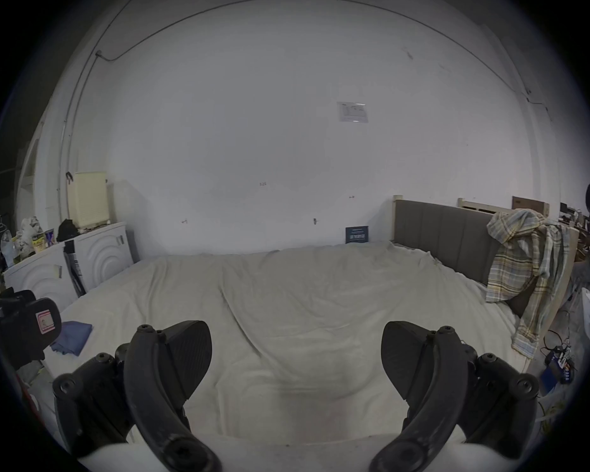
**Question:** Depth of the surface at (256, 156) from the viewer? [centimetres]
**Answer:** 112.9

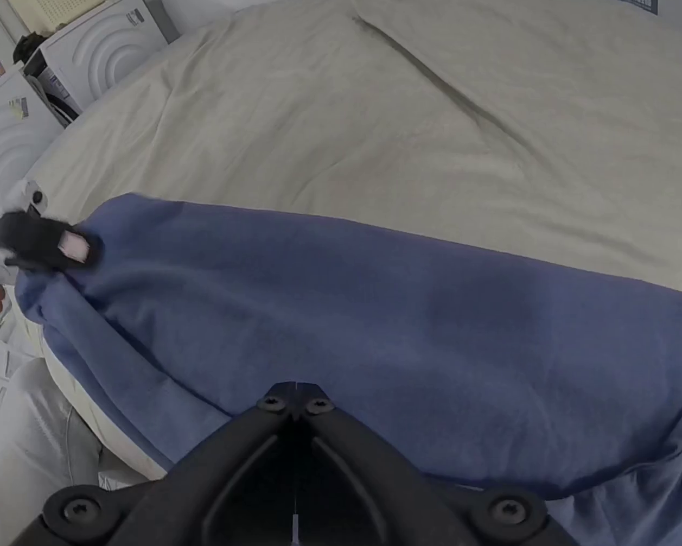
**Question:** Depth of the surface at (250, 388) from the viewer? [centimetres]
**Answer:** 14.4

